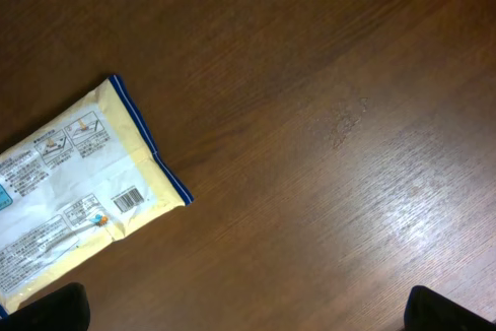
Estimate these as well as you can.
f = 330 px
[request] how far r the fingers from the barcode
A rough figure will do.
[reply] Approx. 242 millimetres
